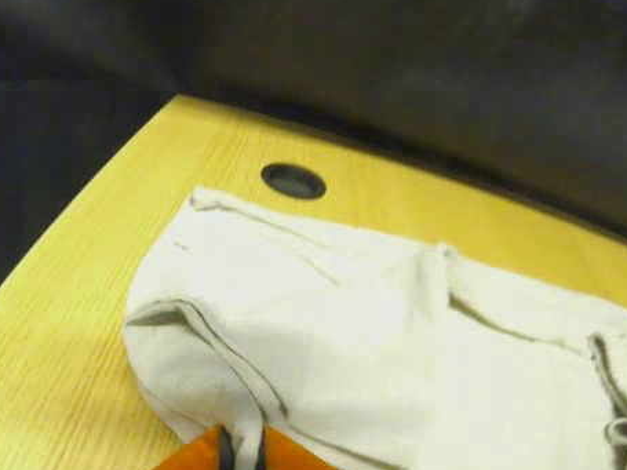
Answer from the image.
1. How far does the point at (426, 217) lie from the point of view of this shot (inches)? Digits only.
14.9
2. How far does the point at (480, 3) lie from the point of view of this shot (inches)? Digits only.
12.4
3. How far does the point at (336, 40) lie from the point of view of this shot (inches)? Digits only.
14.2
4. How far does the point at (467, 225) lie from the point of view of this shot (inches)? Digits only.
15.5
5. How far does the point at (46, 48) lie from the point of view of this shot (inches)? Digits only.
12.6
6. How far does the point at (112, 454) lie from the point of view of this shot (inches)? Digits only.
5.5
